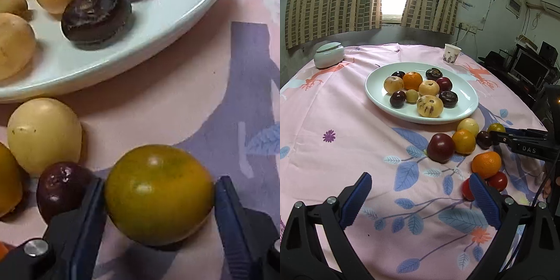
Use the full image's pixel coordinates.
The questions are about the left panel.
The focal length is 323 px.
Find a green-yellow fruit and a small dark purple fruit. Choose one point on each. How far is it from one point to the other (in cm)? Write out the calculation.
Green-yellow fruit: pixel (160, 201), depth ≈ 10.5 cm
Small dark purple fruit: pixel (62, 191), depth ≈ 12.2 cm
Gap across the image ≈ 3.9 cm
Depth gap = 12.2 − 10.5 = 1.7 cm
Straight-line distance = √(gap across the image² + depth gap²) = √(3.9² + 1.7²) = 4.3 cm
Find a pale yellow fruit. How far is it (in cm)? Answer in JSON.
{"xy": [44, 136], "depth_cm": 13.1}
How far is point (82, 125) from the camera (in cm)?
16.7
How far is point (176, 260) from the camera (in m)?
0.12
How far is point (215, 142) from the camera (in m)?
0.15
